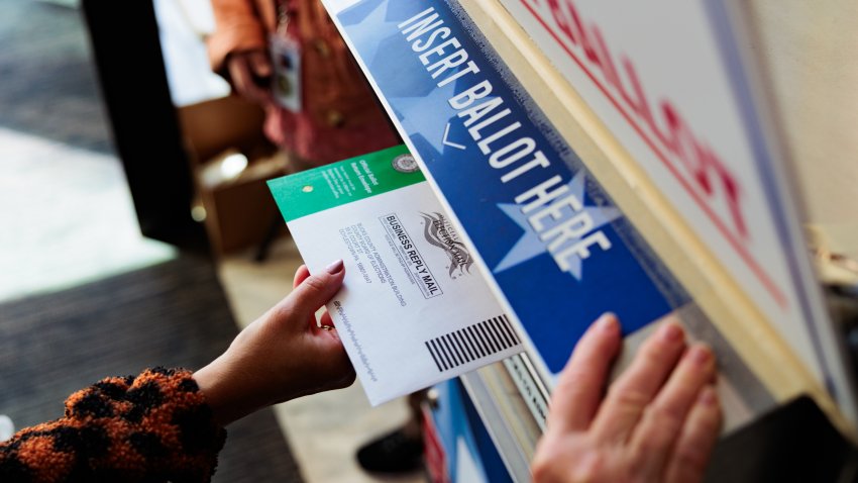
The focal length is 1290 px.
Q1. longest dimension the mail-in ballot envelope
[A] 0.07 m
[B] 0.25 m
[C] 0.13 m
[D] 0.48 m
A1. B

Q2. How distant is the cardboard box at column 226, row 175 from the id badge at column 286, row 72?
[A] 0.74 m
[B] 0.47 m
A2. B

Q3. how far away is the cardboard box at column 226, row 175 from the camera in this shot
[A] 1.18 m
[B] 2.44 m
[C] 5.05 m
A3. B

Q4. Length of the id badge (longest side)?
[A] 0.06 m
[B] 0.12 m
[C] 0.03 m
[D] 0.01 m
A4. B

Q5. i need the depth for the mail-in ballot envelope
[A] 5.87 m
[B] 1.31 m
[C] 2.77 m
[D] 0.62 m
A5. B

